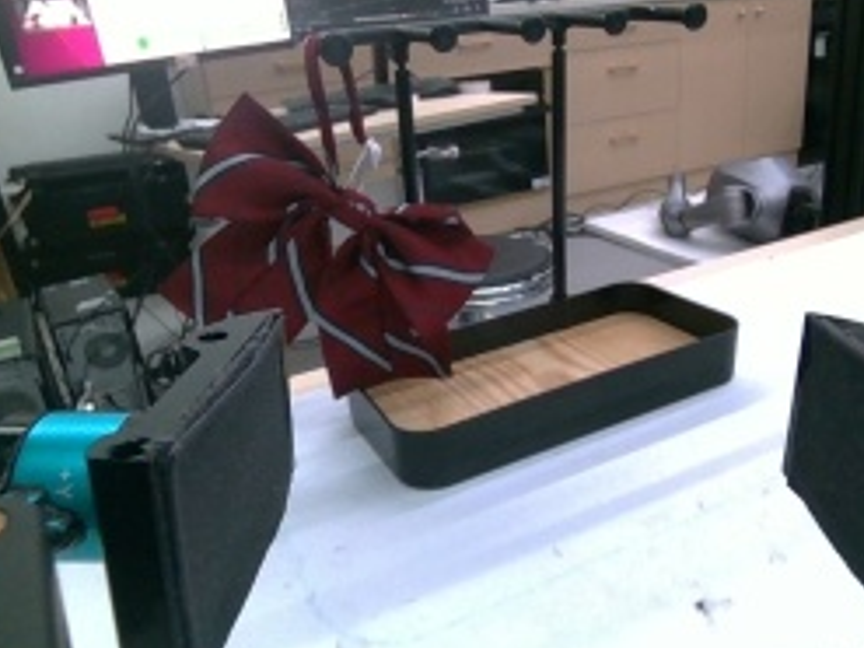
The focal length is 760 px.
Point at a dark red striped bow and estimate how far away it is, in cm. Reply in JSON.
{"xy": [327, 257], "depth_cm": 33.6}
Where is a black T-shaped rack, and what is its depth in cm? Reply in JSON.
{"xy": [547, 26], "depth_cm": 37.8}
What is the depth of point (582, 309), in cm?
46.7
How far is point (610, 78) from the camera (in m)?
2.995
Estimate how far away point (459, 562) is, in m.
0.294
